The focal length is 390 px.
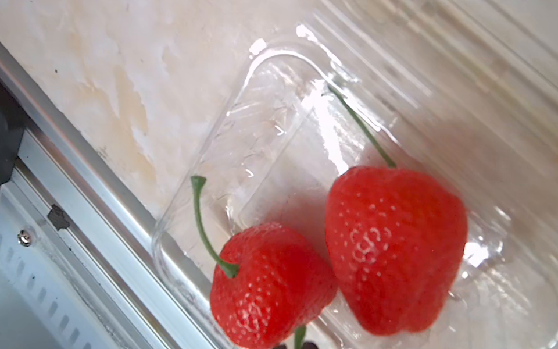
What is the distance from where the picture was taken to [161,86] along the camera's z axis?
0.515 ft

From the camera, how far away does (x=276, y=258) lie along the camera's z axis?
12.3cm

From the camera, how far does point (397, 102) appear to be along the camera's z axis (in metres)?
0.118

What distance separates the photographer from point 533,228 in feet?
0.369

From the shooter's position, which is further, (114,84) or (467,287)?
(114,84)

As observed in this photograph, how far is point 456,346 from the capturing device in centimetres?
13.5

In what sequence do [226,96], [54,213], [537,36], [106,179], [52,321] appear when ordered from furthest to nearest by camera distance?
1. [52,321]
2. [54,213]
3. [106,179]
4. [226,96]
5. [537,36]

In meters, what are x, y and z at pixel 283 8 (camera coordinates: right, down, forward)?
(0.002, -0.051, 0.125)

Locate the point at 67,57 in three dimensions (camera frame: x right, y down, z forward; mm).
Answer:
(-95, -50, 176)

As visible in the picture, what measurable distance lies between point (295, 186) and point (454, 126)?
0.057 metres

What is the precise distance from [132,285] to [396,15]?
17.6 cm

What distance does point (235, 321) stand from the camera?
0.123m

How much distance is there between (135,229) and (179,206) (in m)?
0.035

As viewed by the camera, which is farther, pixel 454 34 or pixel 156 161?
pixel 156 161

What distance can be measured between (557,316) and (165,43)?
0.157m

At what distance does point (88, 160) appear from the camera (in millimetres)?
193

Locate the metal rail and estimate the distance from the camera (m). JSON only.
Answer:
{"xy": [90, 182], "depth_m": 0.197}

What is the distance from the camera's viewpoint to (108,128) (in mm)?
178
